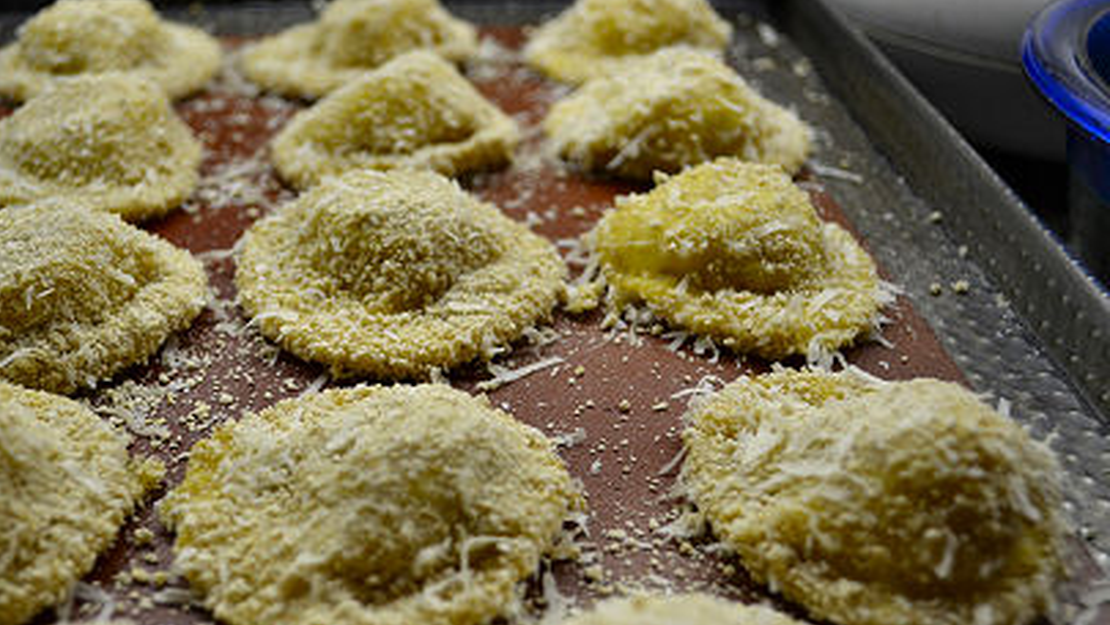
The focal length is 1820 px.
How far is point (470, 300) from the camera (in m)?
0.388
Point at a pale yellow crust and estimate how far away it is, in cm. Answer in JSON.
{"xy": [368, 522], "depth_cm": 32.1}
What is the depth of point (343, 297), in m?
0.392
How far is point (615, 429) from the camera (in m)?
0.367
